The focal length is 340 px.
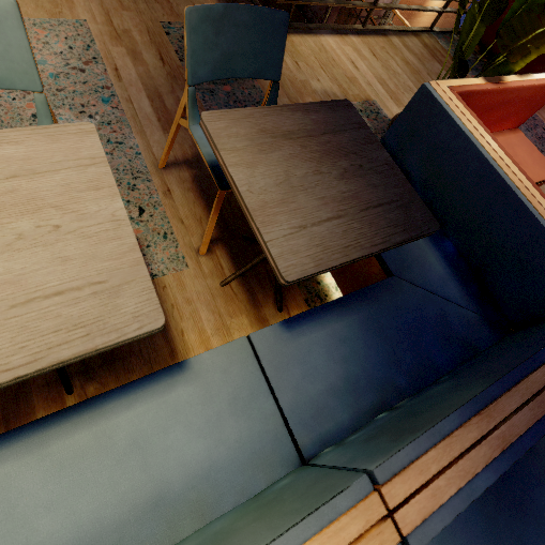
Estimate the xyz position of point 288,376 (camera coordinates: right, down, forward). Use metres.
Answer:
(0.05, 0.34, 1.14)

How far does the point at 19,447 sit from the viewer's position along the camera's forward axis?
0.85 m

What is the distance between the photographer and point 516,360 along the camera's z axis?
1028mm

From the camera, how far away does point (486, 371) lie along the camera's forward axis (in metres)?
1.05

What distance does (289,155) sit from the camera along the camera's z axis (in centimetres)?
113

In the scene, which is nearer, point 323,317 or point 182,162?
point 323,317

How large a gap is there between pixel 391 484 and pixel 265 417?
422mm

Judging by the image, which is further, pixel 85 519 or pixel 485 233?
pixel 485 233

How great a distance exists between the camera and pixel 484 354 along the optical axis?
1.30 m

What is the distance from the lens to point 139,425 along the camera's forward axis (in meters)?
0.95

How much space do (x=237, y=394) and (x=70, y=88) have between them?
2013mm

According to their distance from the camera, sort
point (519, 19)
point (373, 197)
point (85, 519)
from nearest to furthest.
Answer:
point (85, 519) → point (373, 197) → point (519, 19)

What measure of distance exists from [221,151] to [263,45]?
71 cm

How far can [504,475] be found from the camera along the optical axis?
122cm

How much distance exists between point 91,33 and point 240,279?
1979mm

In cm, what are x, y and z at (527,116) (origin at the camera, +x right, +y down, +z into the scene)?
(166, -103, 227)

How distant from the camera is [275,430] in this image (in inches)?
41.6

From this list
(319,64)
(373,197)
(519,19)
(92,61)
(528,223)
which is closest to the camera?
(373,197)

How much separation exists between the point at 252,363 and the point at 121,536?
539 mm

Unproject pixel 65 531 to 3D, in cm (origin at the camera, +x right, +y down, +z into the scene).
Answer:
(-49, 61, 81)

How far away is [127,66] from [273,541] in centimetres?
255

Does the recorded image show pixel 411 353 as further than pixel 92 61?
No

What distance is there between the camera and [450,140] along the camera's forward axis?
5.00ft
